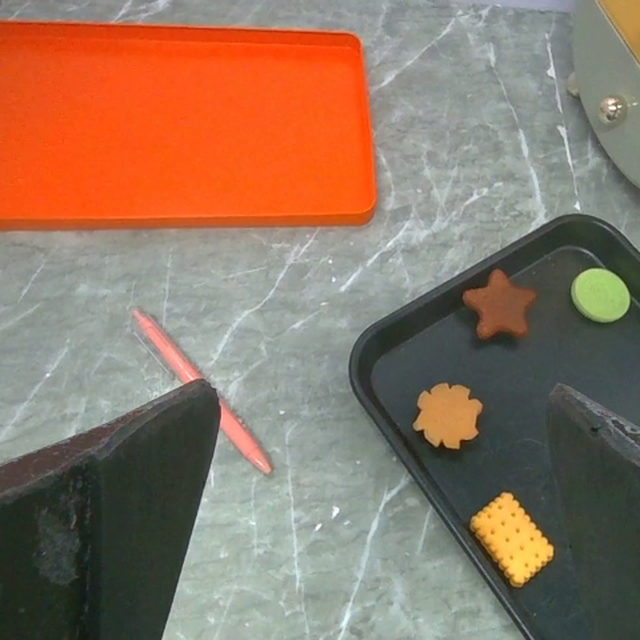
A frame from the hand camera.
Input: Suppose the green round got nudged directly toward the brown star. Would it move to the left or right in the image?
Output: left
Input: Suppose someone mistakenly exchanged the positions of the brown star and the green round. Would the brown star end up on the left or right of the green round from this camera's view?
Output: right
